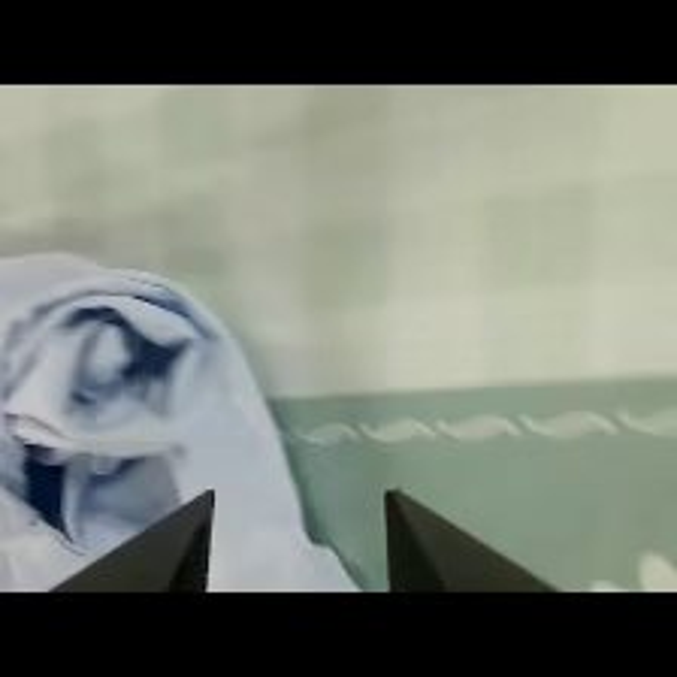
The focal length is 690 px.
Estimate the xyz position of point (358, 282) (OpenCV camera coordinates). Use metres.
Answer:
(0.030, -0.043, 0.319)

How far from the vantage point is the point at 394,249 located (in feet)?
1.008

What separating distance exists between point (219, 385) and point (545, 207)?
0.551 feet

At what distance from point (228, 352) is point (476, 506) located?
0.449 feet

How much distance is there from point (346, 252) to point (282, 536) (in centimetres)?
14.5

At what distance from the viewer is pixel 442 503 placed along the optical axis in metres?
0.317

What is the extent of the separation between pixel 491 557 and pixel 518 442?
0.516 feet

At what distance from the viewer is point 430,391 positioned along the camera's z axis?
31.1 cm

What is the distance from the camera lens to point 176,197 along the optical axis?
0.362 meters

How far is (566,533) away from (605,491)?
25mm

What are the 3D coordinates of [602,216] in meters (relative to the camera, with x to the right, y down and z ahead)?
(0.117, -0.061, 0.264)

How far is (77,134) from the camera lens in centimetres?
38.3

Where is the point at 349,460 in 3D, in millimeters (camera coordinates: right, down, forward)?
(27, 41, 337)

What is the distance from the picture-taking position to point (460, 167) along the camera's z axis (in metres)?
0.287

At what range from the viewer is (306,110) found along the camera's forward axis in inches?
12.42

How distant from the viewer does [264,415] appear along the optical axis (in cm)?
34.7

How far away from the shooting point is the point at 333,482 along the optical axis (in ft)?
1.128

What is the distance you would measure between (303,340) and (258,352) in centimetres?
2.8
